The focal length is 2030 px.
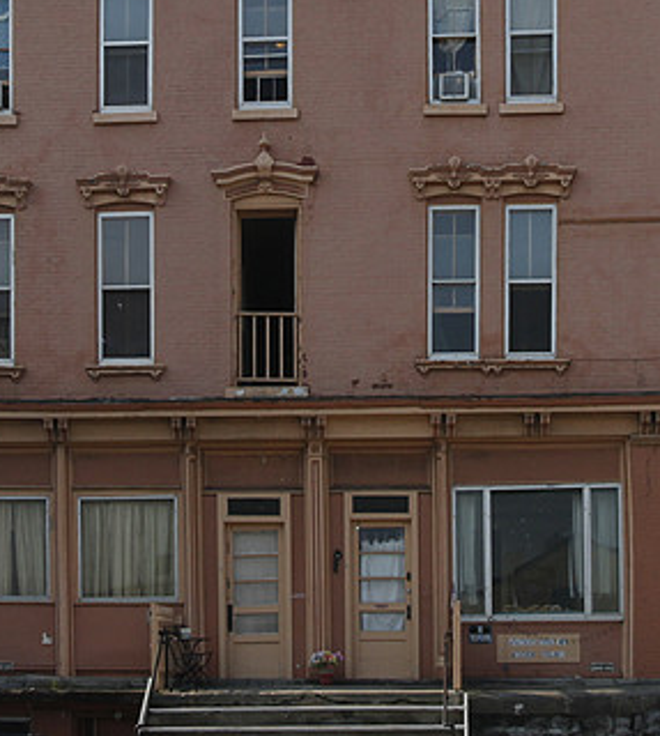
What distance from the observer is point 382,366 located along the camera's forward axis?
89.0ft

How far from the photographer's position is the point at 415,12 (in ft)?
89.8

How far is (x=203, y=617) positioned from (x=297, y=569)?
141 centimetres

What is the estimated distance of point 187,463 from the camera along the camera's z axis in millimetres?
27266

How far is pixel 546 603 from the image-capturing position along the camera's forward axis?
26.7 m

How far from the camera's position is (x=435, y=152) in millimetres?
27277

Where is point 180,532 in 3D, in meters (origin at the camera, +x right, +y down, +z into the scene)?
(-2.00, 2.20, 27.26)

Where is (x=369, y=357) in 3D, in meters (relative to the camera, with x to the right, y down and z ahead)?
(0.52, -0.14, 27.18)

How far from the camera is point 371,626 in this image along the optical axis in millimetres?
27187

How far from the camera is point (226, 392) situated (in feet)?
89.5

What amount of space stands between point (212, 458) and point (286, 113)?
478 centimetres

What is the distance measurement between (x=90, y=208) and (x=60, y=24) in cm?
259

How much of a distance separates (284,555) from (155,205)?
5052 millimetres

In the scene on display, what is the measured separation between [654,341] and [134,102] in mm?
7795

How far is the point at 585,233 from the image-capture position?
88.5 ft

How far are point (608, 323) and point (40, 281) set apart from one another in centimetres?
774

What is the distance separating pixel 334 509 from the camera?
27.2 metres

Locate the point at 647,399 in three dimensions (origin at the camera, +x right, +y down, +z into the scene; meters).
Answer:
(4.10, 0.40, 26.28)
